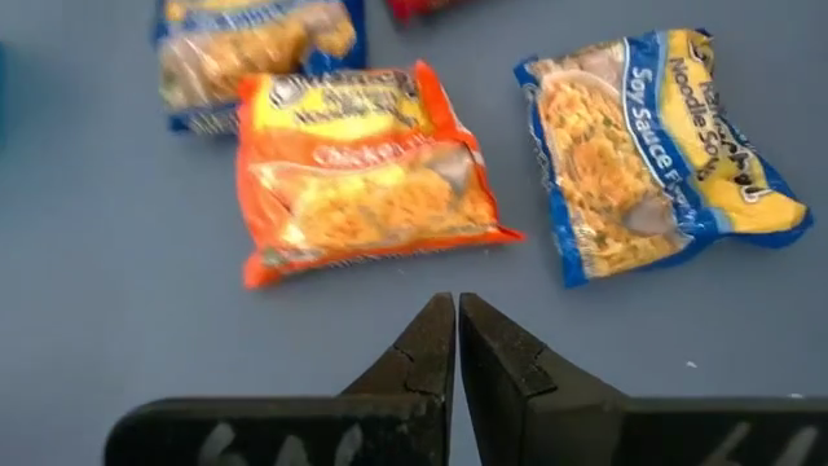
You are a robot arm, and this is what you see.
Give me the width of the orange packet located at (369, 168), please. [inches]
5
Determine the distance from the yellow-blue packet located at (660, 154) to the orange packet located at (369, 168). [inches]
5
Work out how far the orange packet located at (369, 168) is from the camera's viewpoint. [inches]
8
